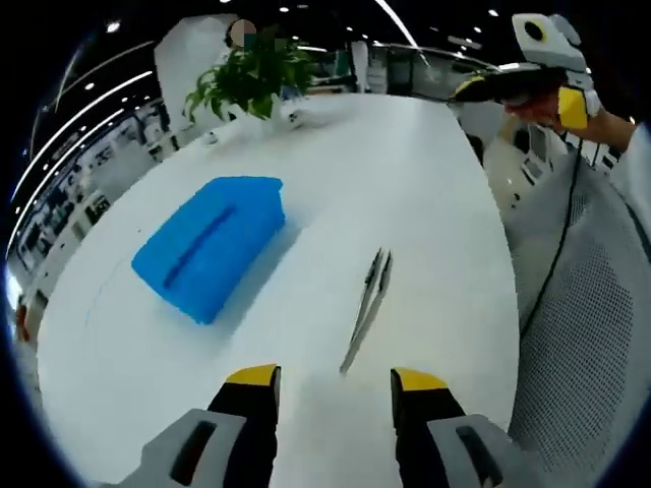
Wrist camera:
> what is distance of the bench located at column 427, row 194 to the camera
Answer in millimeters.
271
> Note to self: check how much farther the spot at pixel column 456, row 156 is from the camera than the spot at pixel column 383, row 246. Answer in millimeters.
155
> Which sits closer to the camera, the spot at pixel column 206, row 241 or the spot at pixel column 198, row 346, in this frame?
spot at pixel column 198, row 346
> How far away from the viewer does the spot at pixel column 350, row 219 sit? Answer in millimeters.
244
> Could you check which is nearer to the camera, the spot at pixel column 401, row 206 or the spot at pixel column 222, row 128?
spot at pixel column 401, row 206
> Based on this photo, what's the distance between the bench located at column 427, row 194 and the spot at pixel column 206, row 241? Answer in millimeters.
302
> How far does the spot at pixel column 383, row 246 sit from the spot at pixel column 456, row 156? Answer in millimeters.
338
